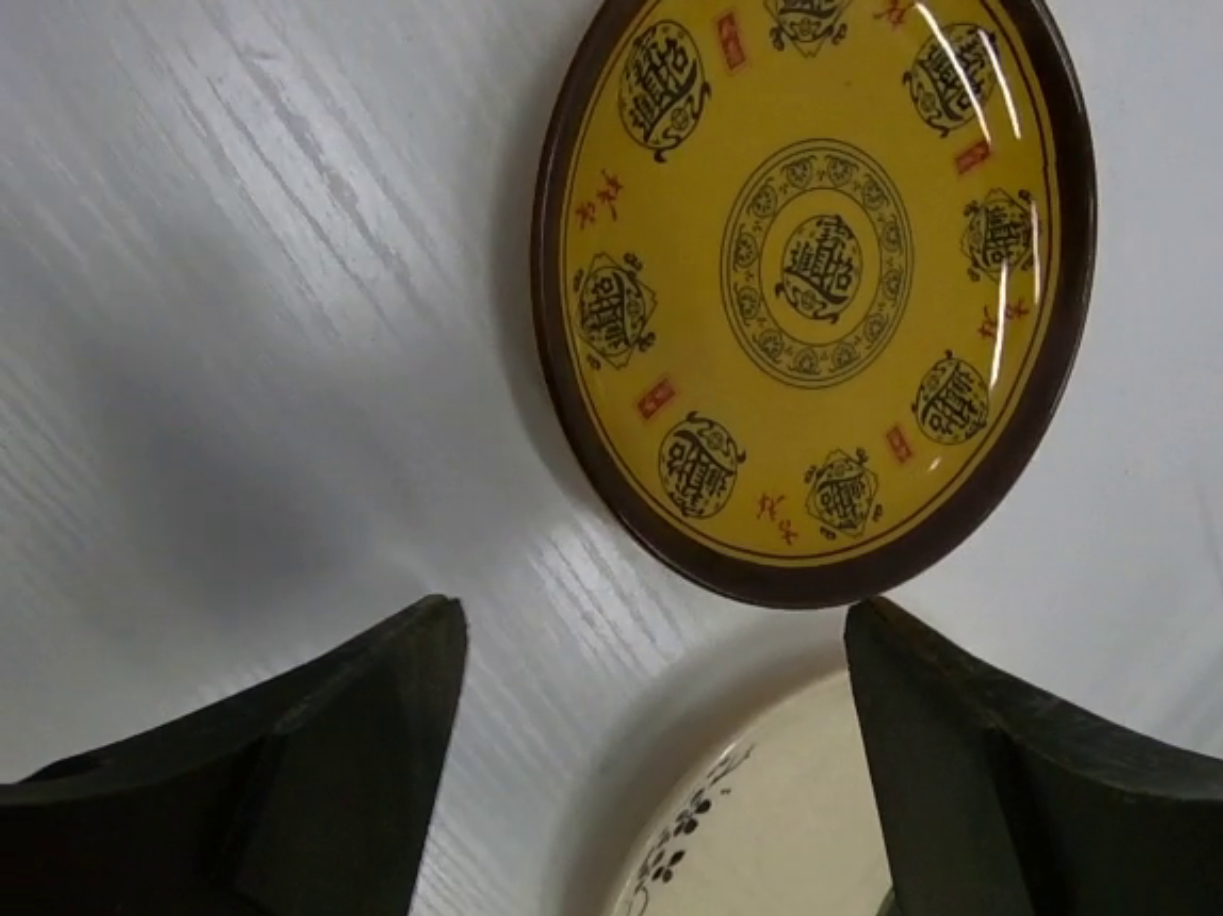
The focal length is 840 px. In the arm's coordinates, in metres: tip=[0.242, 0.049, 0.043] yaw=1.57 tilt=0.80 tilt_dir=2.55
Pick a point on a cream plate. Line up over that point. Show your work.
Cream plate: at (770, 872)
Where the gripper would land: (574, 561)
Gap right in the picture ≈ 0.055 m
Gap up in the picture ≈ -0.100 m
Picture right, in the arm's axes = (cos(yaw), sin(yaw)) = (cos(1.57), sin(1.57)) = (0.001, 1.000)
Picture up, in the arm's axes = (-sin(yaw), cos(yaw)) = (-1.000, 0.001)
Move = gap right × picture right + gap up × picture up = 0.055 × (0.001, 1.000) + (-0.100) × (-1.000, 0.001) = (0.100, 0.055) m
Goal = tip + move = (0.242, 0.049) + (0.100, 0.055) = (0.342, 0.104) m
Distance to move = √(0.100² + 0.055²) = 0.114 m
Lined up before moving (within 0.02 m)? 0.114 ≥ 0.02, so no
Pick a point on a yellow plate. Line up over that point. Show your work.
Yellow plate: at (821, 280)
Where the gripper would land: (574, 561)
Gap right in the picture ≈ 0.061 m
Gap up in the picture ≈ 0.059 m
Picture right, in the arm's axes = (cos(yaw), sin(yaw)) = (cos(1.57), sin(1.57)) = (0.001, 1.000)
Picture up, in the arm's axes = (-sin(yaw), cos(yaw)) = (-1.000, 0.001)
Move = gap right × picture right + gap up × picture up = 0.061 × (0.001, 1.000) + 0.059 × (-1.000, 0.001) = (-0.059, 0.061) m
Goal = tip + move = (0.242, 0.049) + (-0.059, 0.061) = (0.183, 0.110) m
Distance to move = √((-0.059)² + 0.061²) = 0.085 m
Lined up before moving (within 0.02 m)? 0.085 ≥ 0.02, so no
